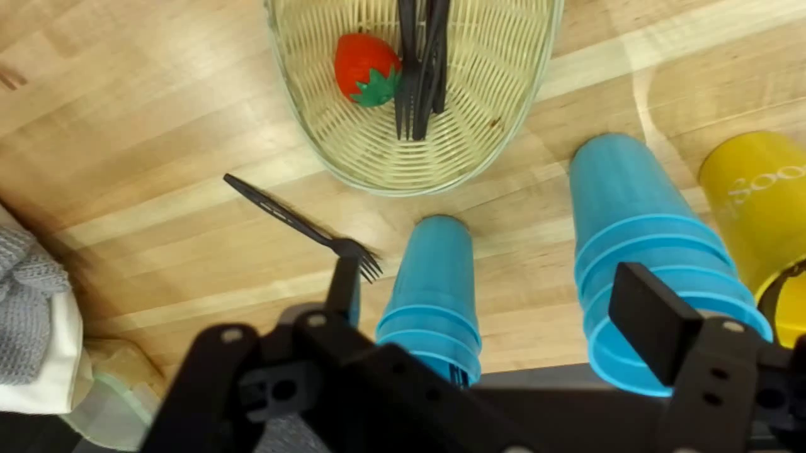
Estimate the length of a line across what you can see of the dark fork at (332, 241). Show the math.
Real size ≈ 14.5 cm
Endpoints: (253, 187), (381, 274)
Apparent size = √((381 − 253)² + (274 − 187)²) = 155 px
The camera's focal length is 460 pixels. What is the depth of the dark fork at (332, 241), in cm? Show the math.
Distance = focal length × real size ÷ apparent size = 460 × 14.5 ÷ 155 = 43.0 cm
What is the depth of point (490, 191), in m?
0.379
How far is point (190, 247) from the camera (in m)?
0.480
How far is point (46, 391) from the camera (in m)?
0.511
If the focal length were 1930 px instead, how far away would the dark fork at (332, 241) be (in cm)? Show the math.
Distance = focal length × real size ÷ apparent size = 1930 × 14.5 ÷ 155 = 180.5 cm
